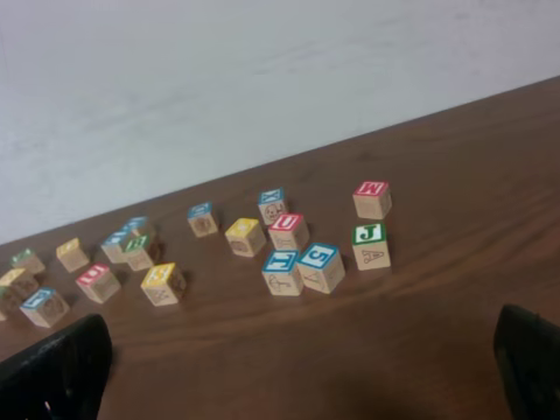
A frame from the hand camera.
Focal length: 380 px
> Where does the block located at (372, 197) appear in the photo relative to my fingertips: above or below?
above
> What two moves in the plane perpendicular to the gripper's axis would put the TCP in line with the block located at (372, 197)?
8.0cm right, 8.4cm down
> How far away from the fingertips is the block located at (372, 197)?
31.7cm
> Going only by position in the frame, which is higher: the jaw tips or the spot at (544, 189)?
the spot at (544, 189)
